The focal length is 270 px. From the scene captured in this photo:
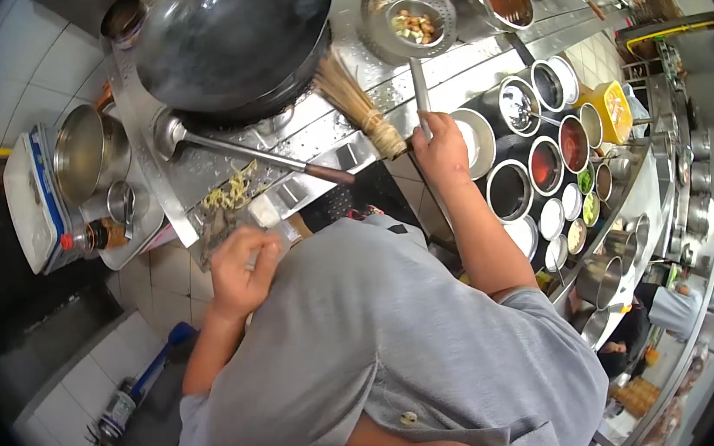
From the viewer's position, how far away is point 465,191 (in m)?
0.380

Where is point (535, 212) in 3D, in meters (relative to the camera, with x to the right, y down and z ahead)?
(0.496, -0.020, 0.623)

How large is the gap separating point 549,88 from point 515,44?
0.591ft

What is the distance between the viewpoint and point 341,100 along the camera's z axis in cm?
53.7

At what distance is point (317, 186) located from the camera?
573mm

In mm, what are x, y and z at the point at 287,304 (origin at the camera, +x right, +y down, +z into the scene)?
(-77, 91, 281)

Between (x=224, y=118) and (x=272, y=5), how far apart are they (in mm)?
294

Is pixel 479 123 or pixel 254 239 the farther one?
pixel 479 123

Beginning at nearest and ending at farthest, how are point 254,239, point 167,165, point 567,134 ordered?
point 254,239, point 167,165, point 567,134

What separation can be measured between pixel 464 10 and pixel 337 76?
38.4 cm

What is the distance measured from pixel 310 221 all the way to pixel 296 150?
766mm

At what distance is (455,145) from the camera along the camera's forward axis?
38.3cm

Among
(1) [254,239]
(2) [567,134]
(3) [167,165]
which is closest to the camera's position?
(1) [254,239]

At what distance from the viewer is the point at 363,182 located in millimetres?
1375

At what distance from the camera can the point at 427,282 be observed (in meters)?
0.268

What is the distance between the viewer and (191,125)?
545 millimetres

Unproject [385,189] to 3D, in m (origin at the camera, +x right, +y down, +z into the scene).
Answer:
(0.151, -0.173, 1.389)

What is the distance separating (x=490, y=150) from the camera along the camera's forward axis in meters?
0.587

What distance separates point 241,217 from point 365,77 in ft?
1.499

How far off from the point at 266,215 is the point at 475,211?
43.7 centimetres

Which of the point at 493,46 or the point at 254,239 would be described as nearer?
the point at 254,239

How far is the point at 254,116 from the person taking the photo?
1.882 ft
